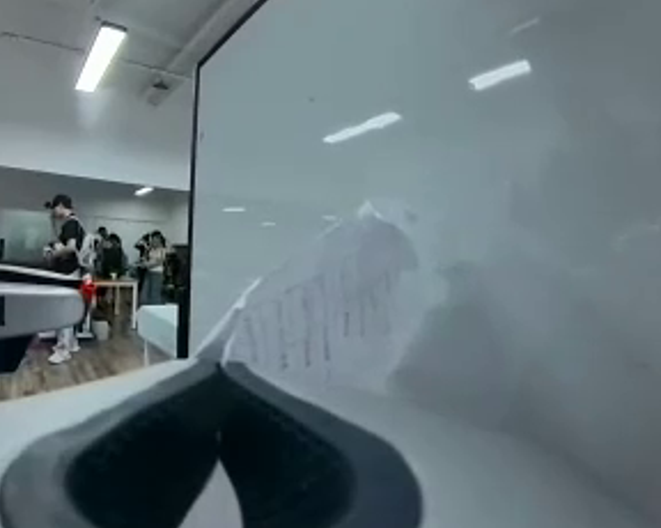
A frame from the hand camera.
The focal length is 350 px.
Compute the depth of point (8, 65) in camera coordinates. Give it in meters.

2.409 m from the camera.

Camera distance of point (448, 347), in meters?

About 0.333 m.

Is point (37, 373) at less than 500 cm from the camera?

yes

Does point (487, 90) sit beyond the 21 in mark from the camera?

no

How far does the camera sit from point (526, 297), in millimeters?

286 mm, roughly.

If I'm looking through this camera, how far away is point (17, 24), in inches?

It's about 82.4 in away.

